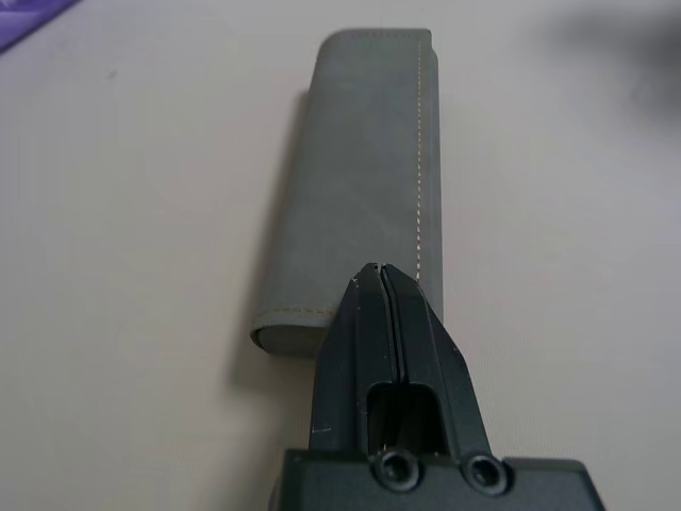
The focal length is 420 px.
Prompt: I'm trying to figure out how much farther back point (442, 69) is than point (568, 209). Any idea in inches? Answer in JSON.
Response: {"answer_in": 2.0}

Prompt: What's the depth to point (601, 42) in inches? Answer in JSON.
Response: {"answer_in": 10.0}

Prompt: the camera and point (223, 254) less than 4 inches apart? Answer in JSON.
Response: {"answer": false}

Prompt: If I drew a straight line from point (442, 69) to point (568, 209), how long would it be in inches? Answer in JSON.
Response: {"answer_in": 4.3}

